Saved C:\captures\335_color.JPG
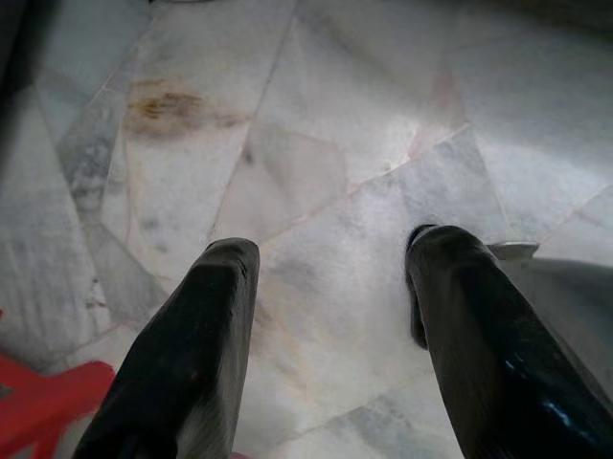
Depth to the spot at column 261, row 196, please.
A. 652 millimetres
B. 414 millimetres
A
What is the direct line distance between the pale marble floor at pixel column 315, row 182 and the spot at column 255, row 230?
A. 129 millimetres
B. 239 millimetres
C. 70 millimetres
A
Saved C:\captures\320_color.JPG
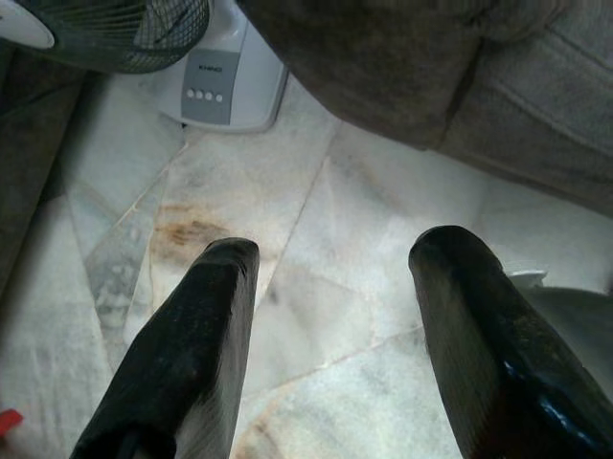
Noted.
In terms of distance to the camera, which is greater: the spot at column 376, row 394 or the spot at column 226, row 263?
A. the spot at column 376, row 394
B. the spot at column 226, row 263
A
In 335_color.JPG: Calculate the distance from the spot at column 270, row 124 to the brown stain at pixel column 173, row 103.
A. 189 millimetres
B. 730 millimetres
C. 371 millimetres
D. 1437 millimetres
A
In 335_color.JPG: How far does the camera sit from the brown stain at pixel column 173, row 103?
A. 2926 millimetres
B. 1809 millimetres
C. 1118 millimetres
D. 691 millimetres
D
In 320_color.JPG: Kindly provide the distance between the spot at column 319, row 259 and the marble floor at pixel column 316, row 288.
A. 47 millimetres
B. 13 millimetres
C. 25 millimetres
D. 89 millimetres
A
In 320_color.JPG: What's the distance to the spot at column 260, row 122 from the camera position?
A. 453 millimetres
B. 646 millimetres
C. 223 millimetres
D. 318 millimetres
B
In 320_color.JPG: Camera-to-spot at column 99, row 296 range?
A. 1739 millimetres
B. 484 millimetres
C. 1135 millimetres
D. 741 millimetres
D
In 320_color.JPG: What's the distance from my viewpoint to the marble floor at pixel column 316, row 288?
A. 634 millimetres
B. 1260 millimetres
A
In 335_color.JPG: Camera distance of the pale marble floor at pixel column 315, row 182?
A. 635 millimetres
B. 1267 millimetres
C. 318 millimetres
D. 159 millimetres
A
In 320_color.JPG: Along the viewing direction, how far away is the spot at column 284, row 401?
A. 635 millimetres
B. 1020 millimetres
A
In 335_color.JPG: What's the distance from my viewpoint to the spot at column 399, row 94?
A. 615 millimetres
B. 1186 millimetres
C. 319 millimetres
A
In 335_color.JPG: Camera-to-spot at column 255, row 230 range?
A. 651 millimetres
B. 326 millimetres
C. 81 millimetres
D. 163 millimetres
A
